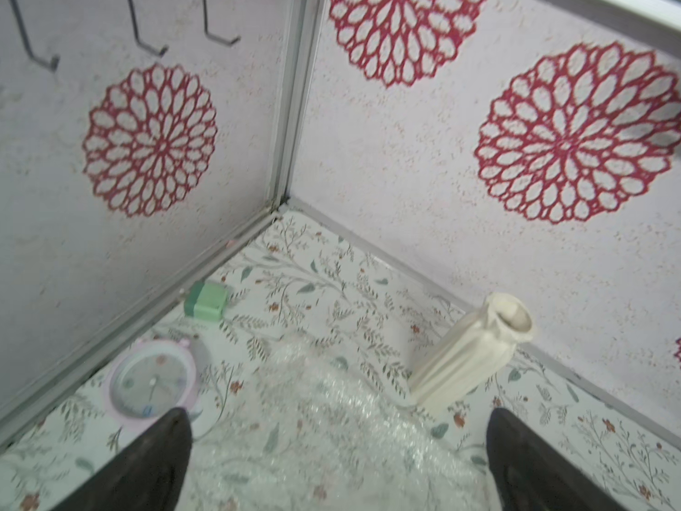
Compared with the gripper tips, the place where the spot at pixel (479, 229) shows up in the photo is higher.
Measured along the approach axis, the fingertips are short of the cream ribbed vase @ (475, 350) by 6.7 inches.
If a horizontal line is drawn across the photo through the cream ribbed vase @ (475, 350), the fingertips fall below it.
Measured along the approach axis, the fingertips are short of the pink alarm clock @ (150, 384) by 6.3 inches.
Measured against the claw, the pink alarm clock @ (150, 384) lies left.
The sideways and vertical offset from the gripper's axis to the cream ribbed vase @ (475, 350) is 5.2 inches right and 5.3 inches down.
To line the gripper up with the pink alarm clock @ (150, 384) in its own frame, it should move 7.7 inches left and 6.7 inches down.
